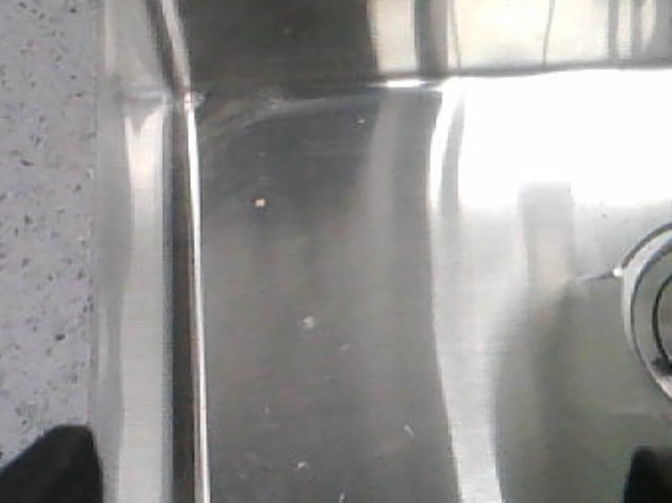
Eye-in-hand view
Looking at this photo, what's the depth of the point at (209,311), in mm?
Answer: 475
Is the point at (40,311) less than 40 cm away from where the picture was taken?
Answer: yes
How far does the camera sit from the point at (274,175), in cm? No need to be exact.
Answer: 51
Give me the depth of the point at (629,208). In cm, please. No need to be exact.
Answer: 53
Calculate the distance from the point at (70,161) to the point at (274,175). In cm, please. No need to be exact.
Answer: 23
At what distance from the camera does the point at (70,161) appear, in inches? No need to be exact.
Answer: 11
